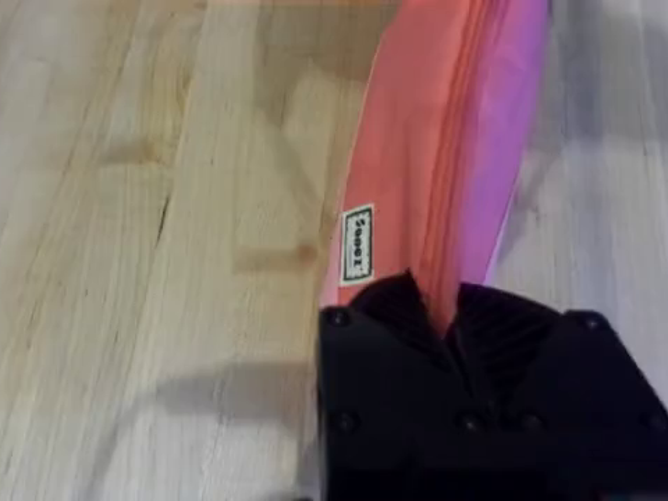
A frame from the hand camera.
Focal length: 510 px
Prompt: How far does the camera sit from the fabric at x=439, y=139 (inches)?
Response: 7.7 in.

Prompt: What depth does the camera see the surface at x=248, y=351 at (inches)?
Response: 10.3 in.

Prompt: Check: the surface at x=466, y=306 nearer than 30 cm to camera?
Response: Yes.

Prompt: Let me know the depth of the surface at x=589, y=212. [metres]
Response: 0.292 m.

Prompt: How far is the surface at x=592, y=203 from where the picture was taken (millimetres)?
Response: 293 mm.

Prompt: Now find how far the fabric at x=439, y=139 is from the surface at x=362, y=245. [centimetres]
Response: 5.4 cm.

